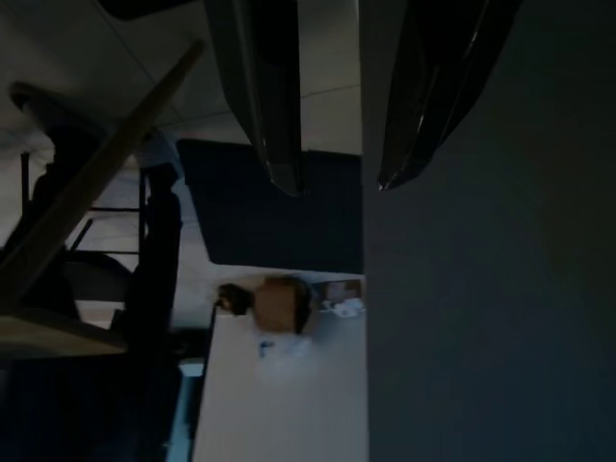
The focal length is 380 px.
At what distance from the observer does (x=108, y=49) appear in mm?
883

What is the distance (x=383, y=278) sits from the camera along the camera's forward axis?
386mm

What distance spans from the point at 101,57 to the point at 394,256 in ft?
2.905

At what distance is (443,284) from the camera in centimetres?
36.8

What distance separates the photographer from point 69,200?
0.575m

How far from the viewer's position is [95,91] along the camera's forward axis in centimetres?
97.2

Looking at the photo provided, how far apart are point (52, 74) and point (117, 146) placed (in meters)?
0.483

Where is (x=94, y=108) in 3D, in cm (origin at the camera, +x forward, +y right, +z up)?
(101.4, -57.0, 34.1)

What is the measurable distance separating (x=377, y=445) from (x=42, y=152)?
1280 millimetres

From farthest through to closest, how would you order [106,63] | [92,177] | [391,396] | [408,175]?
1. [106,63]
2. [92,177]
3. [391,396]
4. [408,175]

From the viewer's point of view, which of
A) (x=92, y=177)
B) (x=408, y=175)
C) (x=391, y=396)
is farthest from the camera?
(x=92, y=177)

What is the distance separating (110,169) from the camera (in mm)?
630

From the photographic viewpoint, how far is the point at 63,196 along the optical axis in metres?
0.579

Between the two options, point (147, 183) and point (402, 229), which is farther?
point (147, 183)

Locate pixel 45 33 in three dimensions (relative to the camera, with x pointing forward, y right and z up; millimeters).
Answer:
(860, -594, 459)

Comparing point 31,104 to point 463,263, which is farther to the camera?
point 31,104

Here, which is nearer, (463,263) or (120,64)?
(463,263)

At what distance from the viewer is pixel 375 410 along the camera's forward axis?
33.0cm

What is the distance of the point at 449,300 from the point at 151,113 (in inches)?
25.16

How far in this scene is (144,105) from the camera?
72.5 centimetres

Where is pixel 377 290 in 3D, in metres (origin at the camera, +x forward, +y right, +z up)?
(0.382, 0.070, -0.055)

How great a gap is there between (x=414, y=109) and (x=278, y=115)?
0.027 meters

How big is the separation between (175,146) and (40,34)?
0.390m
